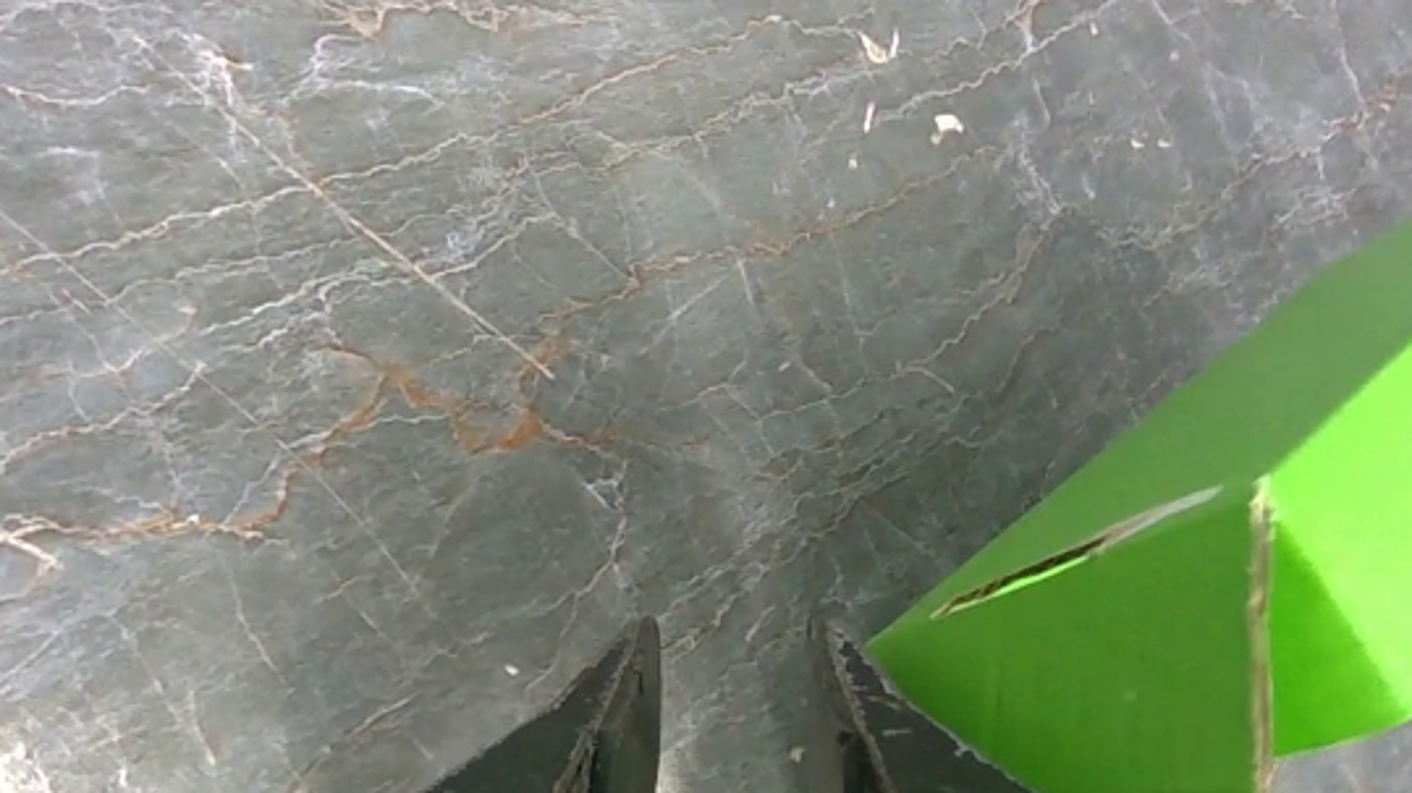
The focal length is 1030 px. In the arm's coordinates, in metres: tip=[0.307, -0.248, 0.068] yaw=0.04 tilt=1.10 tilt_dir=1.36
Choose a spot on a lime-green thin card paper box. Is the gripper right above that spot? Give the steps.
Lime-green thin card paper box: at (1266, 577)
Where the gripper would land: (608, 661)
Gap right in the image: about 0.016 m
Gap up in the image: about 0.002 m
Image right, in the arm's axes = (cos(yaw), sin(yaw)) = (cos(0.04), sin(0.04)) = (0.999, 0.040)
Image up, in the arm's axes = (-sin(yaw), cos(yaw)) = (-0.040, 0.999)
Move = gap right * image right + gap up * image up = 0.016 * (0.999, 0.040) + 0.002 * (-0.040, 0.999) = (0.016, 0.003) m
Target = tip + move = (0.307, -0.248) + (0.016, 0.003) = (0.323, -0.245) m
Distance to move = sqrt(0.016^2 + 0.003^2) = 0.016 m
Lined up (within 0.02 m)? 0.016 < 0.02, so yes
